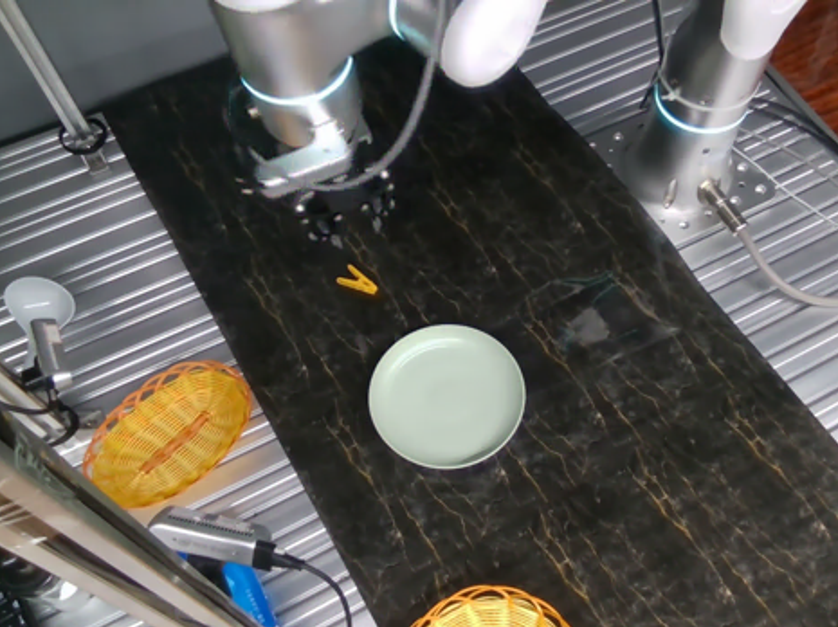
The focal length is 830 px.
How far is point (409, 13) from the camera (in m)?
0.66
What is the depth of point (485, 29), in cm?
63.4
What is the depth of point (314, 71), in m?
0.69
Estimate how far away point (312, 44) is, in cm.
66.2
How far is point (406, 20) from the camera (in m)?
0.66
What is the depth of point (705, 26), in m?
0.95
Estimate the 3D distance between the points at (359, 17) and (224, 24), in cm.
10.4
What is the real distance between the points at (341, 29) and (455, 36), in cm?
9.9
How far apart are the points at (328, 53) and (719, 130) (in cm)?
58.7
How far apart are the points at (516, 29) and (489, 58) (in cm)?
3.1
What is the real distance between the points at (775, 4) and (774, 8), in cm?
0.5
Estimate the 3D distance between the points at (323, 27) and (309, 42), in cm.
1.6
